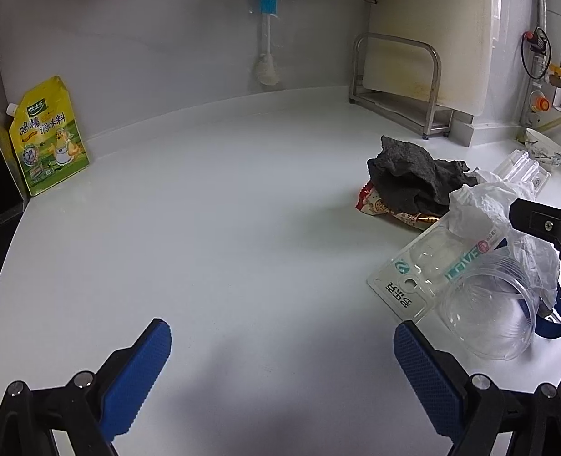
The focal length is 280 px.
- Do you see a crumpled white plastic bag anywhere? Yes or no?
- Yes
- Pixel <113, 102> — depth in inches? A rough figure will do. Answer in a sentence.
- As far as I can tell, pixel <113, 102> is 15 inches from the camera.
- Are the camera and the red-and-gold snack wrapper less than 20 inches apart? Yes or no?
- Yes
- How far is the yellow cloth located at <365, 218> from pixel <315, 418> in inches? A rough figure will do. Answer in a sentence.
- This photo doesn't show any yellow cloth.
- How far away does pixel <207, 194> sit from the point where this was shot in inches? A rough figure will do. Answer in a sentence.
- The image puts pixel <207, 194> at a depth of 12 inches.
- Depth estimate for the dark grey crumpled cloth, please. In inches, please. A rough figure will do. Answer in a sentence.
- The dark grey crumpled cloth sits 8 inches from the camera.
